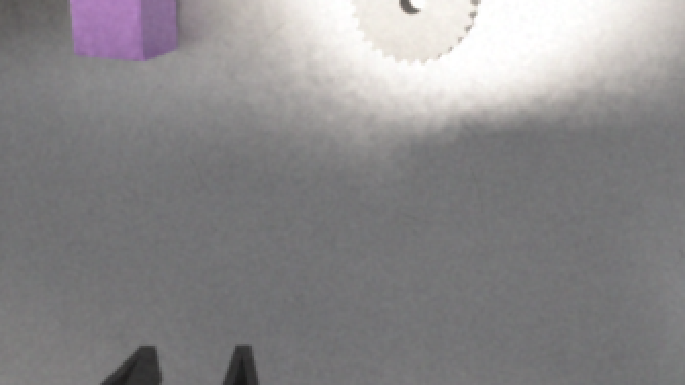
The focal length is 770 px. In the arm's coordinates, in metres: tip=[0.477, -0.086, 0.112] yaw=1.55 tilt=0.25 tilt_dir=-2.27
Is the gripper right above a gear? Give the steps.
Gear: pixel (395, 9)
Where the gripper would land: (408, 99)
Offset right in the picture ~ -0.002 m
Offset up in the picture ~ 0.040 m
Picture right, in the arm's axes = (cos(yaw), sin(yaw)) = (cos(1.55), sin(1.55)) = (0.021, 1.000)
Picture up, in the arm's axes = (-sin(yaw), cos(yaw)) = (-1.000, 0.021)
Move = offset right * picture right + offset up * picture up = -0.002 * (0.021, 1.000) + 0.040 * (-1.000, 0.021) = (-0.040, -0.001) m
New position = tip + move = (0.477, -0.086) + (-0.040, -0.001) = (0.437, -0.087) m
Length of the move = sqrt((-0.040)**2 + (-0.001)**2) = 0.040 m
Lined up (within 0.02 m)? 0.040 >= 0.02, so no
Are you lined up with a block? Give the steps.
Block: pixel (123, 15)
Where the gripper would land: (408, 99)
Offset right in the picture ~ -0.110 m
Offset up in the picture ~ 0.036 m
Picture right, in the arm's axes = (cos(yaw), sin(yaw)) = (cos(1.55), sin(1.55)) = (0.021, 1.000)
Picture up, in the arm's axes = (-sin(yaw), cos(yaw)) = (-1.000, 0.021)
Move = offset right * picture right + offset up * picture up = -0.110 * (0.021, 1.000) + 0.036 * (-1.000, 0.021) = (-0.038, -0.109) m
New position = tip + move = (0.477, -0.086) + (-0.038, -0.109) = (0.439, -0.195) m
Length of the move = sqrt((-0.038)**2 + (-0.109)**2) = 0.115 m
Lined up (within 0.02 m)? 0.115 >= 0.02, so no
